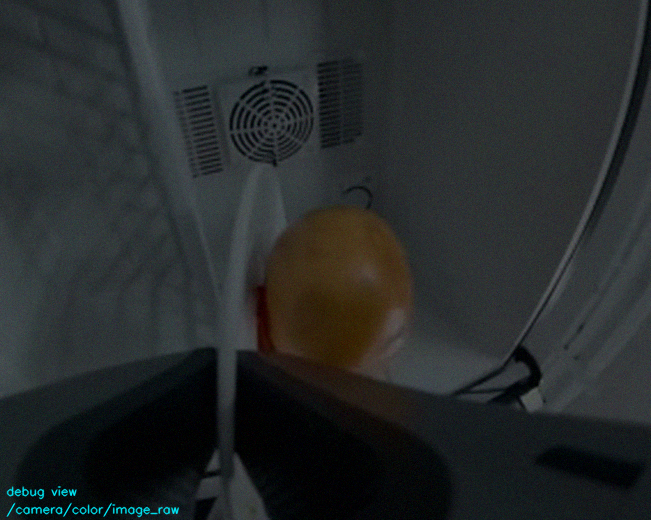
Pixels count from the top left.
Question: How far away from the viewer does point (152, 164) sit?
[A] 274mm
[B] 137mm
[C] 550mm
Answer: A

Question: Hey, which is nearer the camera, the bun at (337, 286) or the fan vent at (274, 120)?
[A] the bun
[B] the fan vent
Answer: A

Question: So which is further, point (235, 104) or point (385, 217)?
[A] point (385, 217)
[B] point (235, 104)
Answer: A

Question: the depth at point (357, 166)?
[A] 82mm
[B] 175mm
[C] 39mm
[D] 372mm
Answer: D

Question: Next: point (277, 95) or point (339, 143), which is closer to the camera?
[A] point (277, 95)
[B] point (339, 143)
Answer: A

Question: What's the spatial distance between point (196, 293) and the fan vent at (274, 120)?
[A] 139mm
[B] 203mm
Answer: B

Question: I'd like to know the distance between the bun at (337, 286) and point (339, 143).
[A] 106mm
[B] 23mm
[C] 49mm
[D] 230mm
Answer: D

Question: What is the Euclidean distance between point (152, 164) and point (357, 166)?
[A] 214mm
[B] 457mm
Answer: A

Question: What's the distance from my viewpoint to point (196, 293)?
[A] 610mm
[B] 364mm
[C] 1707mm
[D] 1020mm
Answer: B

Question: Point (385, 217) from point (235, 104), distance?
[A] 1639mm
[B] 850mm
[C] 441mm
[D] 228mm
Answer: D

